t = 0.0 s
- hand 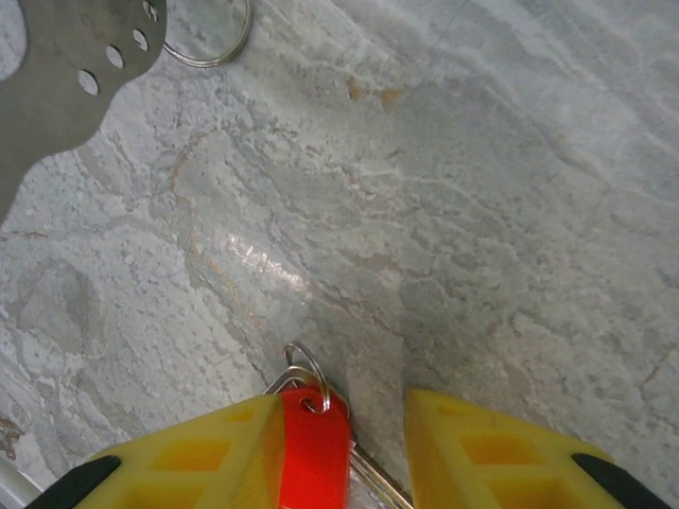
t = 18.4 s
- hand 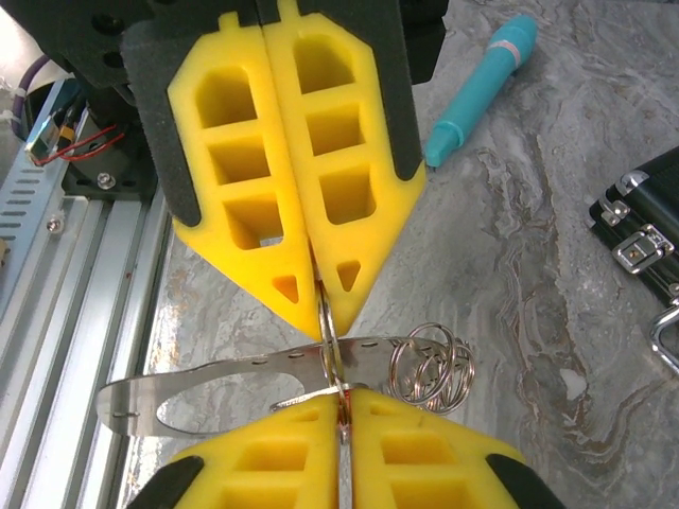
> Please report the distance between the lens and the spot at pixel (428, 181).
14.7 in
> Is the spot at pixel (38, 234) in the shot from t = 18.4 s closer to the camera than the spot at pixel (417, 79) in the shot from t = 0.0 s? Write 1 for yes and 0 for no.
0
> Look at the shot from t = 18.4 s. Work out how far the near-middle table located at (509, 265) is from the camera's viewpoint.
13.2 in
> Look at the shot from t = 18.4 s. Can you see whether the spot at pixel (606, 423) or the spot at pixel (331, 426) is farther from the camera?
The spot at pixel (606, 423)
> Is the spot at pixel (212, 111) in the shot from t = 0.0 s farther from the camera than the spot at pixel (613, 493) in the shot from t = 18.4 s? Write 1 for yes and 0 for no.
0
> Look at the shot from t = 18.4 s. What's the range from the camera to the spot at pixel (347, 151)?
3.2 in
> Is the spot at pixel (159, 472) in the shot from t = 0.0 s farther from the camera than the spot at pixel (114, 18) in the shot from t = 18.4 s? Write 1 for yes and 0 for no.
0
